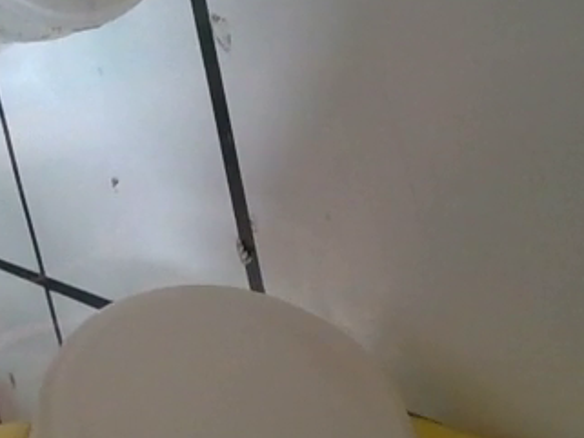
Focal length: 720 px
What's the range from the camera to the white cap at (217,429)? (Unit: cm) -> 7.4
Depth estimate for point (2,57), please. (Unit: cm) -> 17.2
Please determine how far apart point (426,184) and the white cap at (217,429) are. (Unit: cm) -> 3.6
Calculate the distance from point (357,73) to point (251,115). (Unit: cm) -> 2.2
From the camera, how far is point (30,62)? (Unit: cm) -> 16.0
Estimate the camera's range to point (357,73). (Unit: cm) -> 8.8
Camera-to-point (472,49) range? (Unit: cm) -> 7.6
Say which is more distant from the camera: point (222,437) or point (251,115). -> point (251,115)
